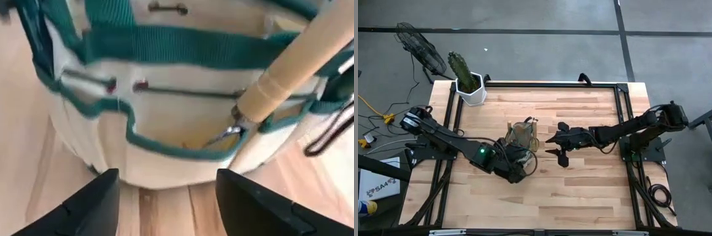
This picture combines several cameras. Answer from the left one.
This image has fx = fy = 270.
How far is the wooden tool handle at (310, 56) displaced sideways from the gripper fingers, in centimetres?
Right by 5.8 cm.
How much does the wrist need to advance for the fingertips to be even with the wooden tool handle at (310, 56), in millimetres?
Approx. 21 mm.
